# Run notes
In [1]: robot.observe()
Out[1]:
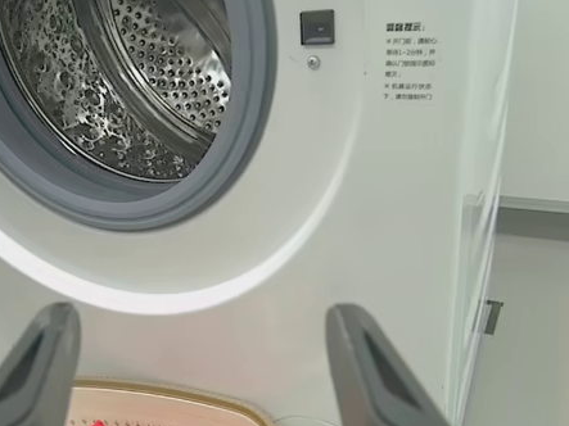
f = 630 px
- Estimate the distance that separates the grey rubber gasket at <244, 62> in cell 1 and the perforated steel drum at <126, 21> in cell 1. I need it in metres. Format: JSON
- {"result_m": 0.123}
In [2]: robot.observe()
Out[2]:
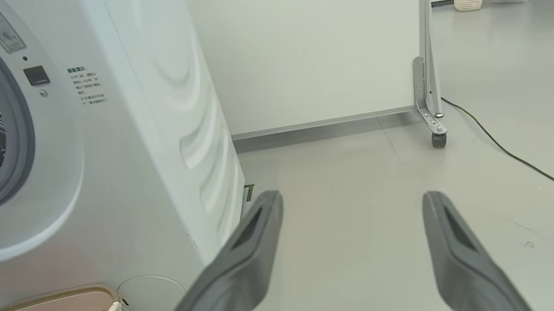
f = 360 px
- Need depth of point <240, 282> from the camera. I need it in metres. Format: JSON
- {"result_m": 0.085}
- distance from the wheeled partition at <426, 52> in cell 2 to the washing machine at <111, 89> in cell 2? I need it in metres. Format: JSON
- {"result_m": 0.881}
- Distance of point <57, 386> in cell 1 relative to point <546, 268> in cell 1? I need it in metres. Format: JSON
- {"result_m": 1.041}
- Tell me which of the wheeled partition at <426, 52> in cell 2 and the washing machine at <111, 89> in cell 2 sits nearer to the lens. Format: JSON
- {"result": "washing machine"}
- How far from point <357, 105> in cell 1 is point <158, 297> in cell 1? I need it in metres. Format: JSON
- {"result_m": 0.244}
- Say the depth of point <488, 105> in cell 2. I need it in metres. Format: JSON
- {"result_m": 1.189}
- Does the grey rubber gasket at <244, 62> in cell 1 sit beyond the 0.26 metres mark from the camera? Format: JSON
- {"result": true}
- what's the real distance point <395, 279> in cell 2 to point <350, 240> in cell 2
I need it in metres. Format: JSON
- {"result_m": 0.150}
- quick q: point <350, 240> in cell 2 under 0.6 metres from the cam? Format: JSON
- {"result": false}
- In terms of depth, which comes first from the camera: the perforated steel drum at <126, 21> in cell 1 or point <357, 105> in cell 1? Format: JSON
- {"result": "point <357, 105> in cell 1"}
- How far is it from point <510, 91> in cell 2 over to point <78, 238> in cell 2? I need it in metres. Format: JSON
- {"result_m": 1.395}
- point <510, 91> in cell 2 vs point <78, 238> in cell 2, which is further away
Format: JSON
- {"result": "point <510, 91> in cell 2"}
